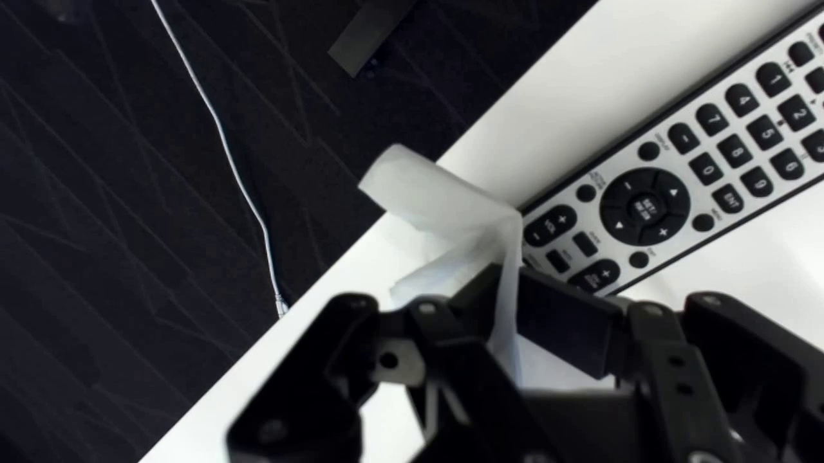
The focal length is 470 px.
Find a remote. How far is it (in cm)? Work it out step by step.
Location: (683, 164)
Edge pixels: (663, 119), (734, 225)
Size in pixels = √((734 − 663)² + (225 − 119)²) = 128 px
Physical size ≈ 4.7 cm
Depth = focal length × physical size ÷ size in pixels = 470 × 4.7 ÷ 128 = 17.3 cm
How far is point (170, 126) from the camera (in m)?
1.130
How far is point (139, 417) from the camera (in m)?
1.547
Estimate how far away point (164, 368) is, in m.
1.436
